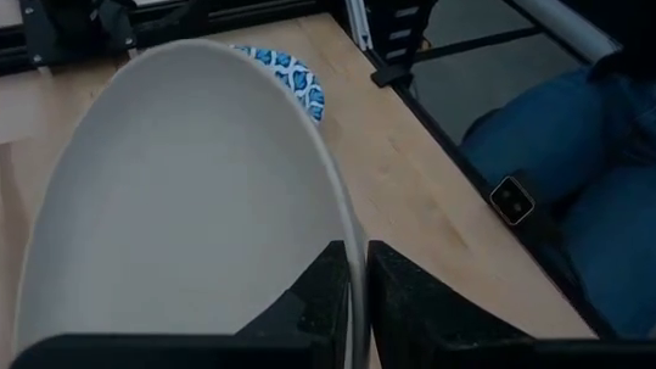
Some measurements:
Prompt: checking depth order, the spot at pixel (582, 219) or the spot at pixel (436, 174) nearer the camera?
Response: The spot at pixel (436, 174)

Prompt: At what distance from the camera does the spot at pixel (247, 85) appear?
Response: Roughly 5.7 in

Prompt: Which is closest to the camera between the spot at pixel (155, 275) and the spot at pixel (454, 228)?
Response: The spot at pixel (155, 275)

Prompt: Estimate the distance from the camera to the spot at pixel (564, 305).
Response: Roughly 15.4 in

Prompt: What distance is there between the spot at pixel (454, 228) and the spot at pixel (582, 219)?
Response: Roughly 13.2 in

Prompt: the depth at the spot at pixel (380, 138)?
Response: Roughly 19.7 in

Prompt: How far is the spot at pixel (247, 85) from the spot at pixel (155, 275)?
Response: Roughly 3.8 in

